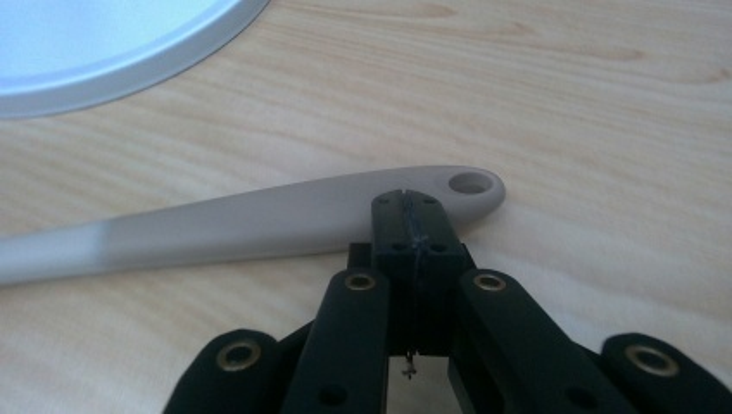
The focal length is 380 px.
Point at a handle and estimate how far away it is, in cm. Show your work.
Position in the image: (259, 225)
Opposite edges: (246, 194), (256, 257)
Size in the image = sqrt((256 - 246)**2 + (257 - 194)**2) = 64 px
True size ~ 2.1 cm
Distance = focal length * true size / size in the image = 380 * 2.1 / 64 = 12.5 cm
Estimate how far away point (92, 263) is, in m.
0.116
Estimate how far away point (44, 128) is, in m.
0.152
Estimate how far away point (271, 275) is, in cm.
11.9
